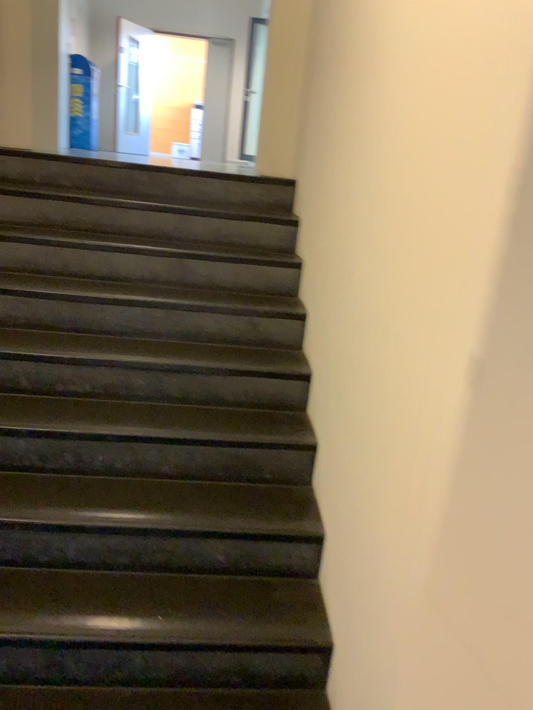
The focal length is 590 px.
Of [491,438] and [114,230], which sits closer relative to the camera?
[491,438]

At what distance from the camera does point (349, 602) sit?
144 cm

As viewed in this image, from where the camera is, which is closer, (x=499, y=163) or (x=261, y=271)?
(x=499, y=163)

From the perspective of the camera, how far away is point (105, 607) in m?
1.64

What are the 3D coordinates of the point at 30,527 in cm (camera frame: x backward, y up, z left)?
(-177, -54, 71)

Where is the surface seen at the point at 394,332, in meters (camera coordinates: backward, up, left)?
(-1.27, 0.03, -0.28)

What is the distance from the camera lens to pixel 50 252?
257 cm

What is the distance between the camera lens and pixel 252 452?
2033mm

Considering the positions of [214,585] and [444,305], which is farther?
[214,585]

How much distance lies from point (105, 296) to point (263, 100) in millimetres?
1559

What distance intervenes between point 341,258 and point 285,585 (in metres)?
1.03

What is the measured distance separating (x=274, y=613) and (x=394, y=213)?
1162 mm

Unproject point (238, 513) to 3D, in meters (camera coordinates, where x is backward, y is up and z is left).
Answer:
(-1.88, -0.53, 0.09)

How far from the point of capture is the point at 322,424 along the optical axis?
1930mm

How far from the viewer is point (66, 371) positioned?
2188mm

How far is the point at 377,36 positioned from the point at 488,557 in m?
1.67

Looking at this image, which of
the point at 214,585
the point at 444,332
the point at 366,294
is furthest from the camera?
the point at 214,585

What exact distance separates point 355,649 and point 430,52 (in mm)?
1304

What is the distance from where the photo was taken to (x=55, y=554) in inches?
69.7

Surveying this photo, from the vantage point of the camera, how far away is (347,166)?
73.0 inches

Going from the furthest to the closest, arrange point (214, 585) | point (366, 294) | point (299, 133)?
point (299, 133) > point (214, 585) > point (366, 294)

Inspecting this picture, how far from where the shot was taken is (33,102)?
3166 mm

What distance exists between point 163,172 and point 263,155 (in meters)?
0.60
